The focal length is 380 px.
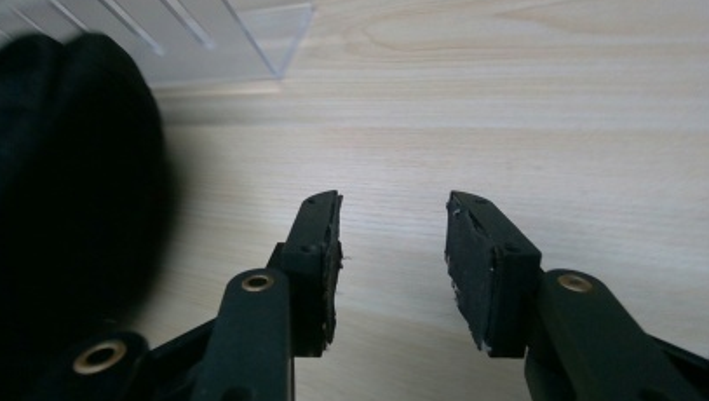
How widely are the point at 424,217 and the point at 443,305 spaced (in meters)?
0.035

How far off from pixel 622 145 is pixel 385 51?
0.387 feet

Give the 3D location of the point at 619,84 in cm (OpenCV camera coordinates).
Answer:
(10.5, -4.6, 14.7)

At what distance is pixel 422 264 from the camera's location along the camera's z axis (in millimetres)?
138

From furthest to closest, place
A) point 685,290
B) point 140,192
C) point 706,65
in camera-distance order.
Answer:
point 140,192 > point 706,65 > point 685,290

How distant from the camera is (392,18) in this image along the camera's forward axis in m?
0.209

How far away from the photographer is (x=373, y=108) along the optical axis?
0.597 ft

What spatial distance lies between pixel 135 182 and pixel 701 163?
223mm

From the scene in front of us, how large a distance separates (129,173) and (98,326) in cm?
6.7

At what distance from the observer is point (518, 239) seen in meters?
0.075

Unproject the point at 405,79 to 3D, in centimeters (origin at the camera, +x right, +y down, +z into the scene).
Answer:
(2.5, -5.9, 18.4)

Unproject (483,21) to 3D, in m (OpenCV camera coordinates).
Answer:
(0.064, -0.089, 0.186)

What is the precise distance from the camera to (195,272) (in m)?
0.169

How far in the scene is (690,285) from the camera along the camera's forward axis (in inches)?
4.29

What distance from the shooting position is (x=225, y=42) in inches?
7.98

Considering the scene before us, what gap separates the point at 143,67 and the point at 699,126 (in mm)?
283

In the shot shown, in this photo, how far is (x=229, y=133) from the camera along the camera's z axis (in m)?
0.206

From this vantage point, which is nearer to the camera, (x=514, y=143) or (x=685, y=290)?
(x=685, y=290)

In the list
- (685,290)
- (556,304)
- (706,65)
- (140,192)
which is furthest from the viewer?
(140,192)

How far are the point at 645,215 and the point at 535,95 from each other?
0.063m

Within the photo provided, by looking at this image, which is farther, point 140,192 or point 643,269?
point 140,192

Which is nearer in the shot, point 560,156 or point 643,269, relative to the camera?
point 643,269

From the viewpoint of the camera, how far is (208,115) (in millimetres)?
220
